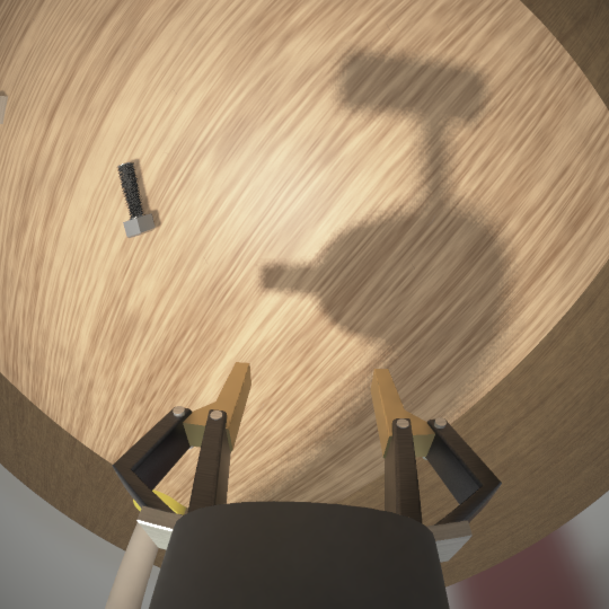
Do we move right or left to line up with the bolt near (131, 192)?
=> left
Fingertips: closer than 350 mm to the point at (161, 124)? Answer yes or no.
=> Yes.
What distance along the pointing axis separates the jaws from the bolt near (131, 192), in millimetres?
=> 113
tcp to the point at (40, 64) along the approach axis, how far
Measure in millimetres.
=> 134
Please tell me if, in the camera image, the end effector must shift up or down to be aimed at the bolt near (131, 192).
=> up
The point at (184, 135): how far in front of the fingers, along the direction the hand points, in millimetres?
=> 130
